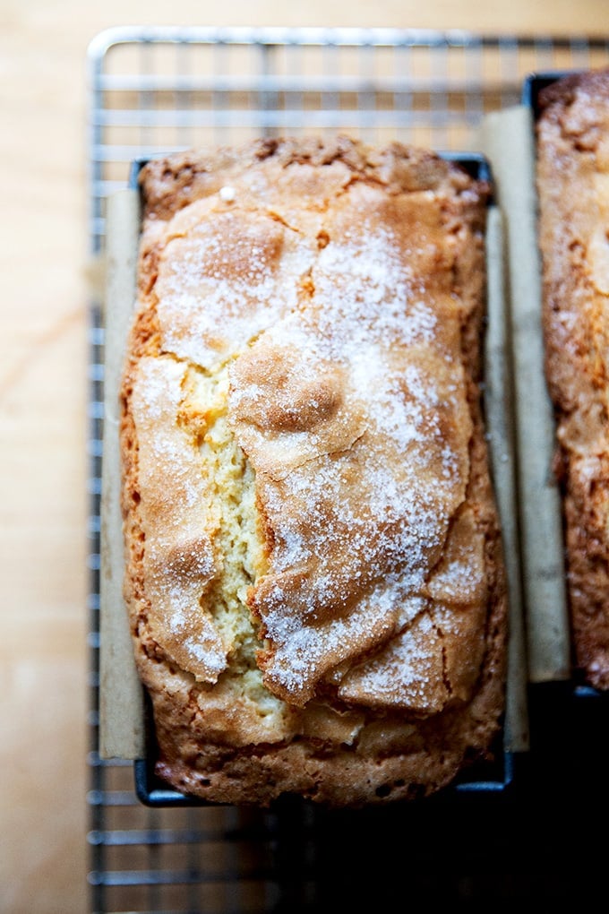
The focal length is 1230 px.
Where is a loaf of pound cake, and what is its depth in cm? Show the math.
Location: (313, 475)
Opposite edges: (298, 142), (330, 805)
Size in pixels = √((330 - 298)² + (805 - 142)²) = 664 px
True size ≈ 21.0 cm
Distance = focal length × true size / size in pixels = 1230 × 21.0 / 664 = 38.9 cm
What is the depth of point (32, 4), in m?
0.479
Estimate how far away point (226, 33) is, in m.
0.465
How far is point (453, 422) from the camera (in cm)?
40.0
